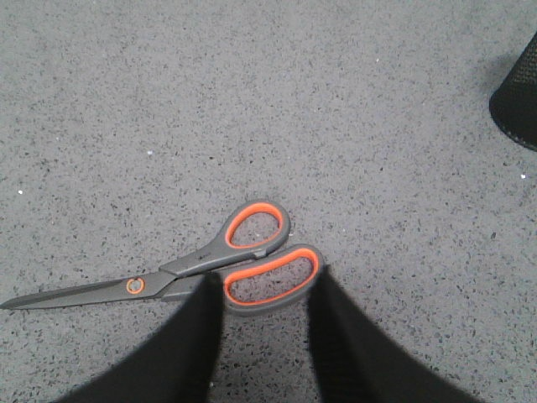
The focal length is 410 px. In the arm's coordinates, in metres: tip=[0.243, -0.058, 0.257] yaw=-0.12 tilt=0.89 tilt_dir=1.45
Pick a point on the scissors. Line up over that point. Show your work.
Scissors: pixel (178, 277)
Going straight down, the gripper lands at: (258, 369)
Error right in the image ≈ -0.053 m
Error up in the image ≈ 0.052 m
Image right, in the arm's axes = (cos(yaw), sin(yaw)) = (cos(-0.12), sin(-0.12)) = (0.993, -0.120)
Image up, in the arm's axes = (-sin(yaw), cos(yaw)) = (0.120, 0.993)
Move = error right × image right + error up × image up = -0.053 × (0.993, -0.120) + 0.052 × (0.120, 0.993) = (-0.046, 0.058) m
New position = tip + move = (0.243, -0.058) + (-0.046, 0.058) = (0.197, 0.000) m
Distance to move = √((-0.046)² + 0.058²) = 0.074 m
Already lined up (within 0.02 m)? 0.074 ≥ 0.02, so no
